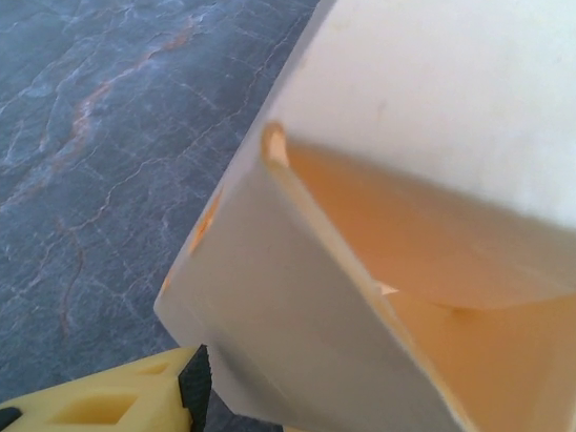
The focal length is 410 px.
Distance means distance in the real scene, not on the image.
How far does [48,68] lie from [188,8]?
0.07 metres

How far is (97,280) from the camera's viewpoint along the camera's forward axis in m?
0.15

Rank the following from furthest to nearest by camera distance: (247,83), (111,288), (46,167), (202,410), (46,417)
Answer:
(247,83)
(46,167)
(111,288)
(202,410)
(46,417)

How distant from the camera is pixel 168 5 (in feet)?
0.70

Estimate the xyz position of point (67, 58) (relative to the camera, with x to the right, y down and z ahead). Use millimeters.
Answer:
(-103, -74, 194)

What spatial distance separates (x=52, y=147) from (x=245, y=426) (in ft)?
0.43

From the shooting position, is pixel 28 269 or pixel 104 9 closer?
pixel 28 269

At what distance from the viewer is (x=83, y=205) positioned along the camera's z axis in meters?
0.16

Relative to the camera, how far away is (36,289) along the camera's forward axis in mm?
144

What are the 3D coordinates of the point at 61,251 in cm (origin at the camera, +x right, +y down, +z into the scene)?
(-8.2, 1.3, 15.1)

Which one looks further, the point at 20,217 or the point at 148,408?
the point at 20,217

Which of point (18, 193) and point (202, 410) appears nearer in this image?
point (202, 410)

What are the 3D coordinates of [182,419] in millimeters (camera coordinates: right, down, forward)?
(-20, 38, 77)

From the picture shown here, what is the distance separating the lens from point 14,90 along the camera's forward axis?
184 millimetres

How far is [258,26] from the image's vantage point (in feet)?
0.69

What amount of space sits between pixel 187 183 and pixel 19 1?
14.2cm

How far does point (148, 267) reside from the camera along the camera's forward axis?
0.15 meters

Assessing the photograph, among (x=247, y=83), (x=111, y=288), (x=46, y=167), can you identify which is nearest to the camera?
(x=111, y=288)

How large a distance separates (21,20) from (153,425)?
220mm

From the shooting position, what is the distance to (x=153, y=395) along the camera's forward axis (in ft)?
0.23

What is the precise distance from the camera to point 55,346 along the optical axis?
0.445 feet

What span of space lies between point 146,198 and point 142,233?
0.050 feet
